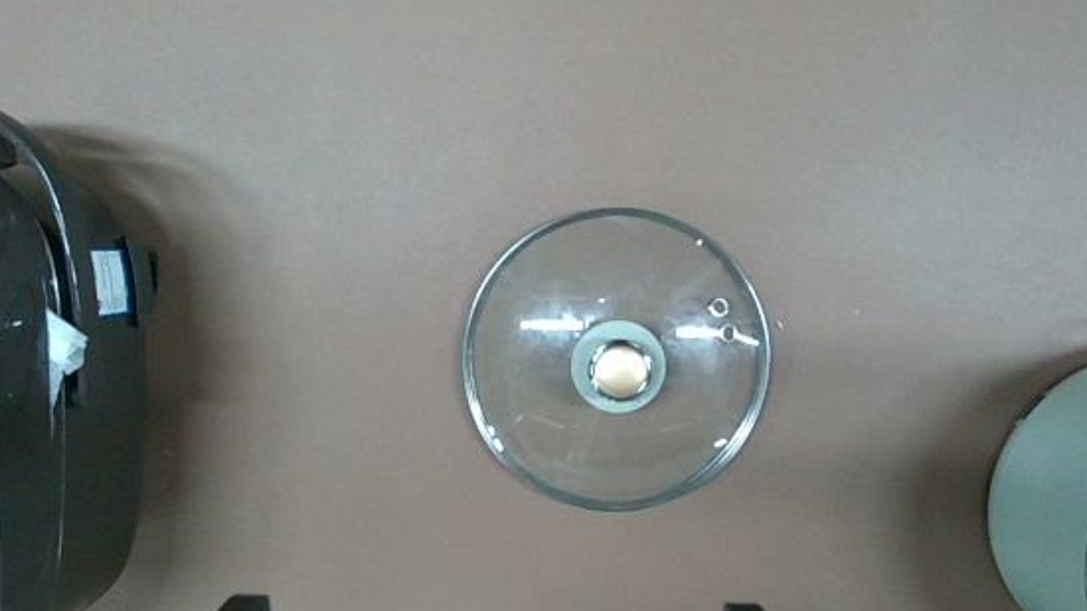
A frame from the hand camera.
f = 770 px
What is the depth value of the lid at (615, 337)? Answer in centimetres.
About 56.4 centimetres.
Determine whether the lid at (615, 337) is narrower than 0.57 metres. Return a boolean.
true
